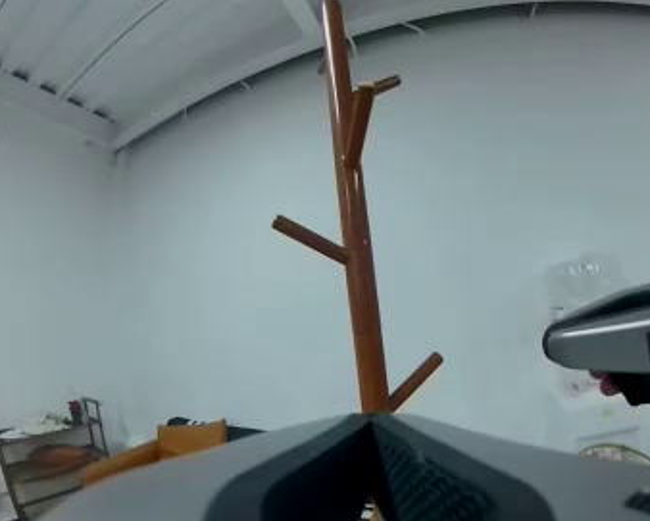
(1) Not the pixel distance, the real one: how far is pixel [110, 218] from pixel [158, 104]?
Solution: approx 37.5 inches
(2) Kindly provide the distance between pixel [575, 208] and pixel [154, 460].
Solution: They're about 99.0 inches apart.
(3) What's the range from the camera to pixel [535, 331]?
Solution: Roughly 37.7 inches.
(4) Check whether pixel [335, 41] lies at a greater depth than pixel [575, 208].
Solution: no
